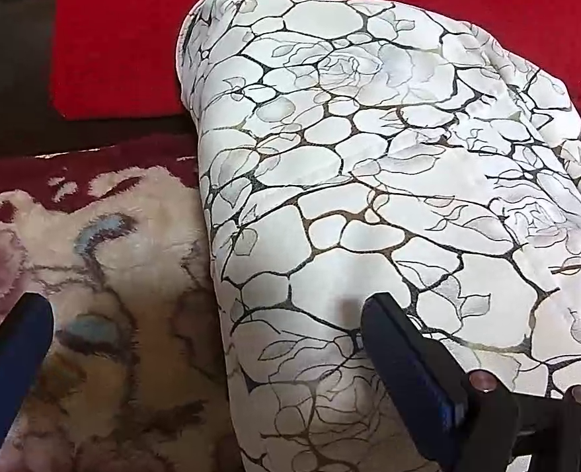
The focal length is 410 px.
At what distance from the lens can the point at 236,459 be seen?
0.149m

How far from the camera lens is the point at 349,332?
12.4 cm

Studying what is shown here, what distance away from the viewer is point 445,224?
0.470ft

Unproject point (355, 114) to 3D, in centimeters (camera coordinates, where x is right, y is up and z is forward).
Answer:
(3.0, 5.3, 17.4)

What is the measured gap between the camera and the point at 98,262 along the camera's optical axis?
0.209 m

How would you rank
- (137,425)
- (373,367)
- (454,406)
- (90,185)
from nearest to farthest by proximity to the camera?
(454,406) → (373,367) → (137,425) → (90,185)

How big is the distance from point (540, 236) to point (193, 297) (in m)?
0.161

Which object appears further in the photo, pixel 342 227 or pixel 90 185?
pixel 90 185

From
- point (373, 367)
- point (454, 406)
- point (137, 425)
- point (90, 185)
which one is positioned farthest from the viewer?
point (90, 185)

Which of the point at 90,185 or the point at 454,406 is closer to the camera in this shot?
the point at 454,406

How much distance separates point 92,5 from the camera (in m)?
0.260

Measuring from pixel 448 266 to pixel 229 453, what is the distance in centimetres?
11.1

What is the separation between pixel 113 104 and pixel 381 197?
263 mm

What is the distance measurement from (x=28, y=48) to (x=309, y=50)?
322 mm

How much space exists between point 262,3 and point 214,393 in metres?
0.208

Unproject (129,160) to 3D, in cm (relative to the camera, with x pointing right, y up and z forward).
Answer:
(-11.5, 5.4, 27.3)

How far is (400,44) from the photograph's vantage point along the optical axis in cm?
19.4

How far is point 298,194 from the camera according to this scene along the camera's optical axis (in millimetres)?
153

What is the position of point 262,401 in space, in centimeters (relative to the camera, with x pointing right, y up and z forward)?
(-0.7, -5.3, 12.3)

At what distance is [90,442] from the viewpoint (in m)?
0.146

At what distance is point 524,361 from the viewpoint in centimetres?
11.1

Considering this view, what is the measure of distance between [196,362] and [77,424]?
0.063 m

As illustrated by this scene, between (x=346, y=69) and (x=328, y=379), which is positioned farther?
(x=346, y=69)
